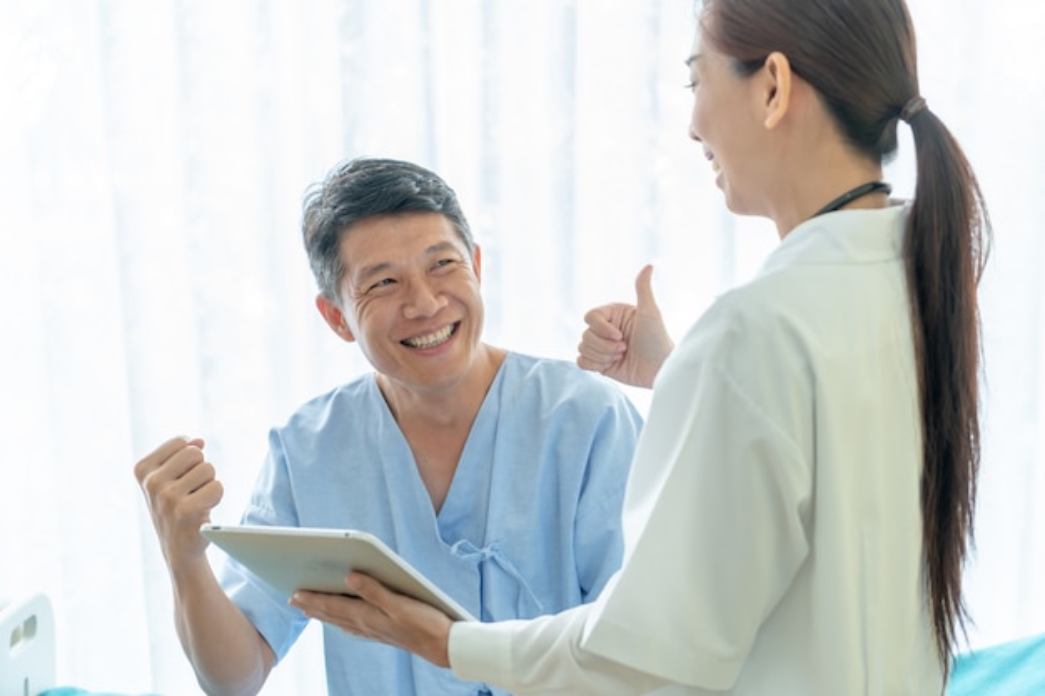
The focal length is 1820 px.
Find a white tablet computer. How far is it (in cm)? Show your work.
Location: (324, 561)
Edges: (201, 531), (471, 618)
Size in the image = √((471 − 201)² + (618 − 531)²) = 284 px
Real size ≈ 24.5 cm
Distance from the camera = focal length × real size ÷ size in the image = 1820 × 24.5 ÷ 284 = 157.0 cm
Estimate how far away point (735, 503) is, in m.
1.34
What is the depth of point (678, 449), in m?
1.35
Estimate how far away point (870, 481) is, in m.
1.36
